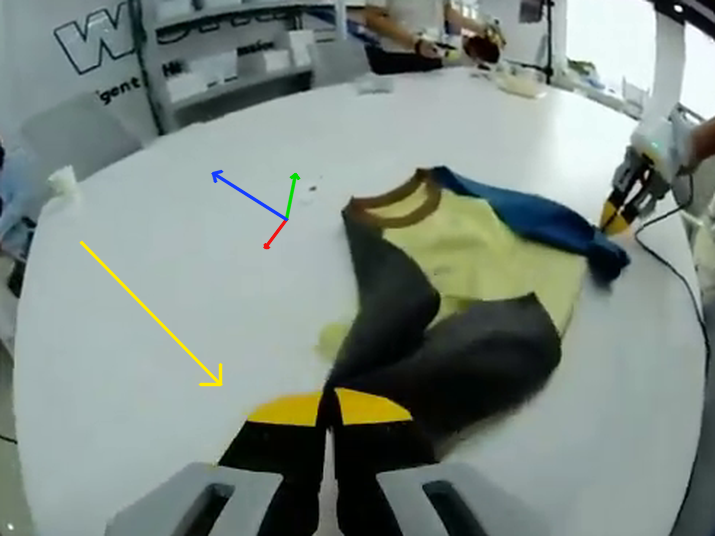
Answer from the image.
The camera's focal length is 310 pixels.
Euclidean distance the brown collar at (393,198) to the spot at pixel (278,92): 2548 mm
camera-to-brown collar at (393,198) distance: 378 mm
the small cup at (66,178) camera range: 421 mm
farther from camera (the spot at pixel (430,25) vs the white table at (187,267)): the spot at pixel (430,25)
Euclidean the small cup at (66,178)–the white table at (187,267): 488 mm
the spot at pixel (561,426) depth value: 174 mm
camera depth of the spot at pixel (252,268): 302 mm
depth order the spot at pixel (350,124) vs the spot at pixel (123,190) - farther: the spot at pixel (350,124)
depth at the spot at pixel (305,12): 2144 mm
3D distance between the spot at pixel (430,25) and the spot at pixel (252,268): 1572 mm
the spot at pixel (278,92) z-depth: 2344 mm
